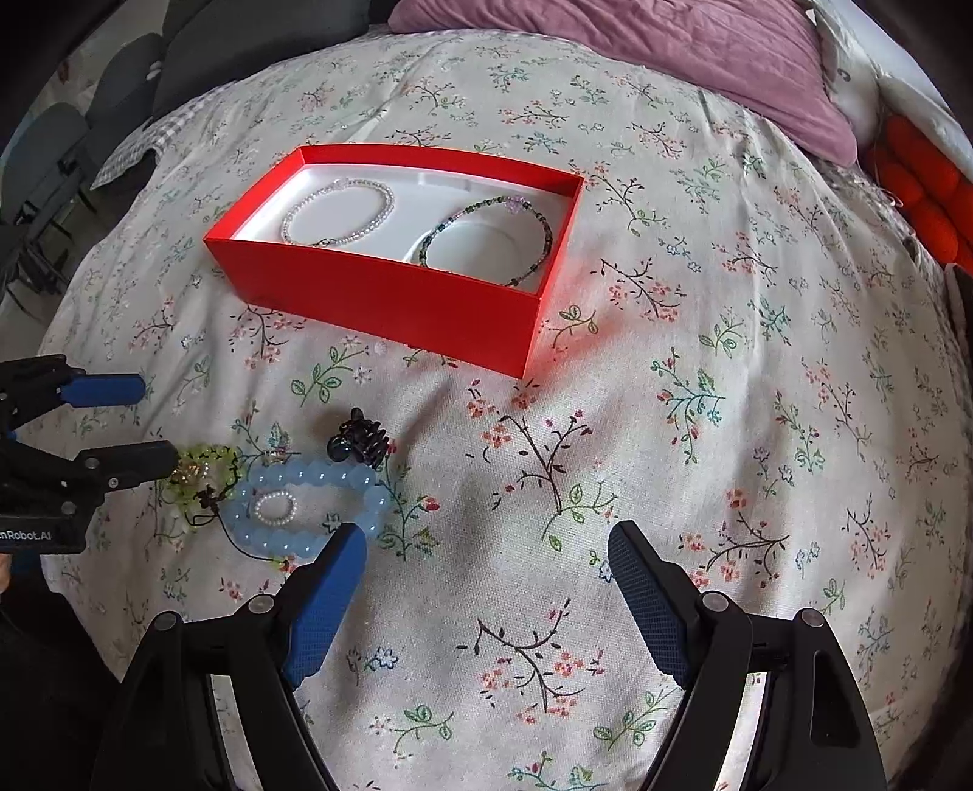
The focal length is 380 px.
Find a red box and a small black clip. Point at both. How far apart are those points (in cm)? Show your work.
Red box: at (359, 292), depth ~ 14.5 cm
Small black clip: at (359, 437), depth ~ 14.9 cm
Offset across the image ~ 6.1 cm
Depth offset = 14.9 - 14.5 = 0.4 cm
Straight-line distance = sqrt(offset across the image**2 + depth offset**2) = sqrt(6.1**2 + 0.4**2) = 6.1 cm
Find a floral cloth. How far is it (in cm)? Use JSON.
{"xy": [745, 380], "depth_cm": 17.1}
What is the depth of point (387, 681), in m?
0.117
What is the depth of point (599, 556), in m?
0.142
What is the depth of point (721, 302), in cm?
18.4
